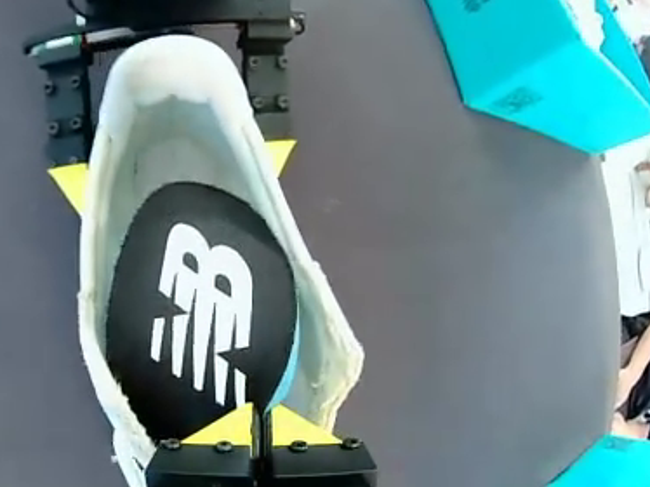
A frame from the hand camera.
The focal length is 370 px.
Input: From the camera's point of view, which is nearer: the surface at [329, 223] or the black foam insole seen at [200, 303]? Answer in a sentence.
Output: Checking the surface at [329, 223] against the black foam insole seen at [200, 303], the one with less depth is the black foam insole seen at [200, 303].
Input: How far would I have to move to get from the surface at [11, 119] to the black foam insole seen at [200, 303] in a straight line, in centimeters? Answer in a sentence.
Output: The surface at [11, 119] and the black foam insole seen at [200, 303] sit about 19.5 cm from each other.
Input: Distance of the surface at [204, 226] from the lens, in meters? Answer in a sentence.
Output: In camera coordinates, the surface at [204, 226] has a depth of 0.118 m.
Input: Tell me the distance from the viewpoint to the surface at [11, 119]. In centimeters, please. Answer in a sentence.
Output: The range from the camera to the surface at [11, 119] is 16.1 cm.
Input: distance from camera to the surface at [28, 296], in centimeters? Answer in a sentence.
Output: The z-distance from the camera to the surface at [28, 296] is 15.5 cm.
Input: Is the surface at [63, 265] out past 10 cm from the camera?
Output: yep
